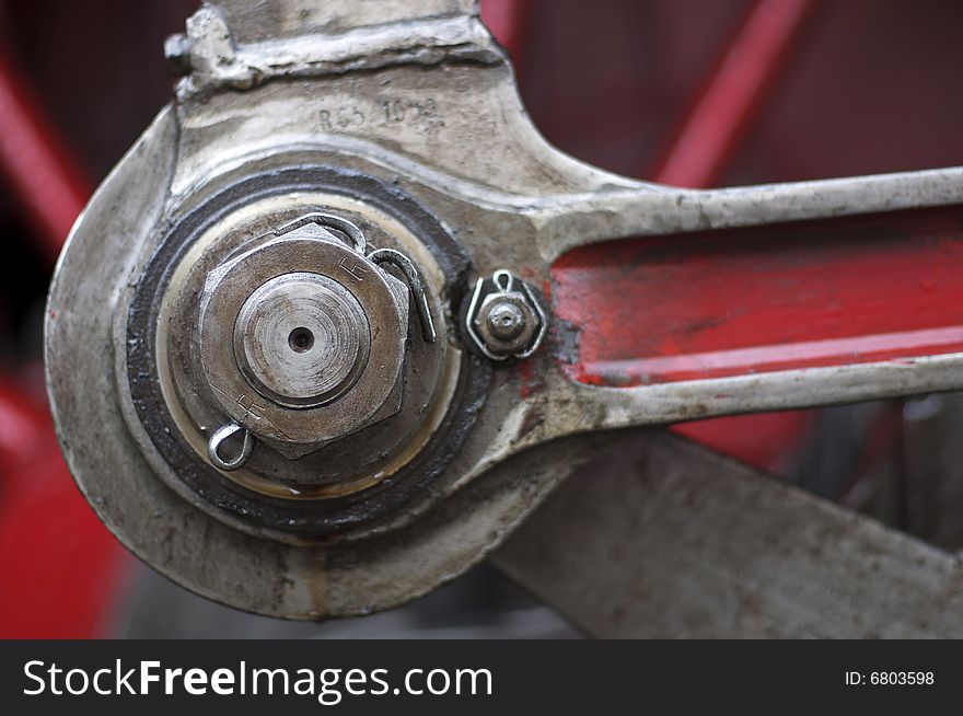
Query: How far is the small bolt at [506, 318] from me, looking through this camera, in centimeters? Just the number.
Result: 69.2
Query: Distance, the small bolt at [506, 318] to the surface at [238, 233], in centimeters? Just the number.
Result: 14.3
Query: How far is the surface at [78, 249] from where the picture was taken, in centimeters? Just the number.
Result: 71.7
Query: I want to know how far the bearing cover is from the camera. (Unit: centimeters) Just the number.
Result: 64.2
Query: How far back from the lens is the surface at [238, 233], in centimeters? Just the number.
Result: 69.0
